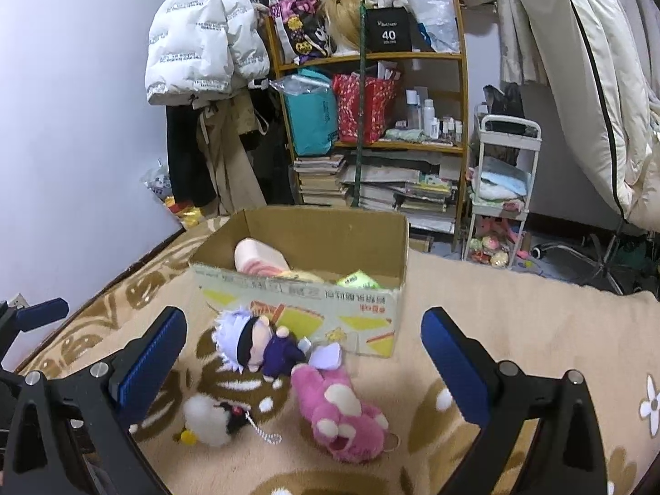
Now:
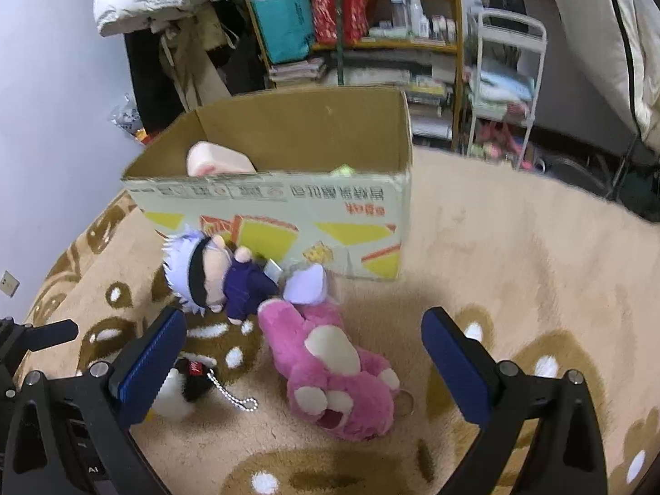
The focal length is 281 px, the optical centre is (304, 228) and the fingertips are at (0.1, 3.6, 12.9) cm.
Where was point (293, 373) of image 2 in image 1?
[315, 412]
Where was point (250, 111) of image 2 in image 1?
[287, 219]
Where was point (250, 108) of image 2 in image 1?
[288, 216]
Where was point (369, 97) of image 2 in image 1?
[381, 220]
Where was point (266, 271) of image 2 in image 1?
[299, 345]
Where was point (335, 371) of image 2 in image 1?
[344, 412]
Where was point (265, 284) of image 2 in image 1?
[296, 353]
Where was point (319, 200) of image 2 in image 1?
[342, 301]
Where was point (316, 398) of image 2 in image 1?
[331, 427]
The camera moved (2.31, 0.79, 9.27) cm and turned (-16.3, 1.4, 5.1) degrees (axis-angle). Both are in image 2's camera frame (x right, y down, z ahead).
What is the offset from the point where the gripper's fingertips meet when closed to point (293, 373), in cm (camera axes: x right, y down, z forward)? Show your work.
Same point in image 1: (315, 412)
Lens distortion: too large to triangulate
Depth ~ 15.4 cm
Right of the camera ~ -0.6 cm
Down from the camera ~ 8.8 cm
From the fingertips = (right, down, depth) - fingertips = (-0.6, 8.8, 15.4) - (0.1, 3.6, 12.9) = (-0.7, 5.2, 2.5) cm
Between the fingers? no
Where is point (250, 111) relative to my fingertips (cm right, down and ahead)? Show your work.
Same point in image 1: (287, 219)
Lens distortion: too large to triangulate
Depth ~ 29.0 cm
Right of the camera ~ -6.0 cm
Down from the camera ~ -13.0 cm
From the fingertips = (right, down, depth) - fingertips = (-6.0, -13.0, 29.0) - (0.1, 3.6, 12.9) = (-6.1, -16.6, 16.1) cm
Between the fingers? no
